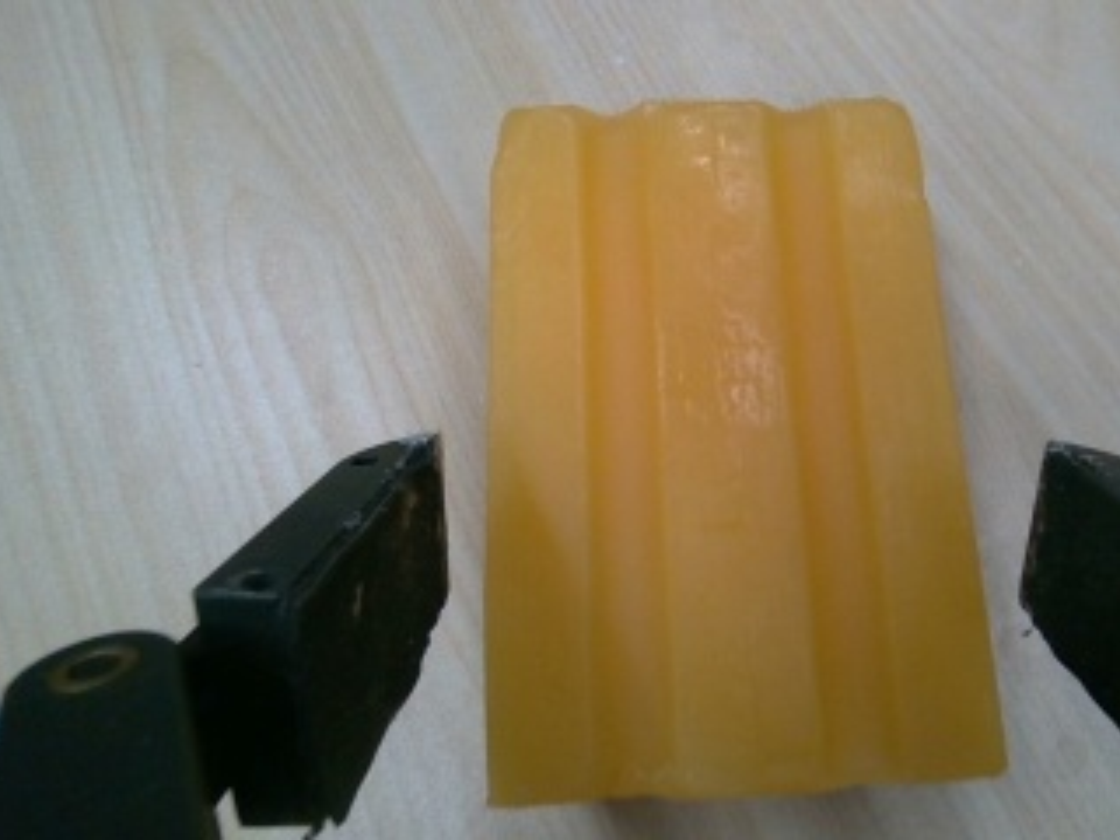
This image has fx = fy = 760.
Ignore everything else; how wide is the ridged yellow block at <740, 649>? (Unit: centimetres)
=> I'd put it at 7.1 centimetres.
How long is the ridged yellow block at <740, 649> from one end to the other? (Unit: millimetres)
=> It's 106 millimetres long.
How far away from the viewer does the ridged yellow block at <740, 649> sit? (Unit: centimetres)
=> 10.8 centimetres, roughly.
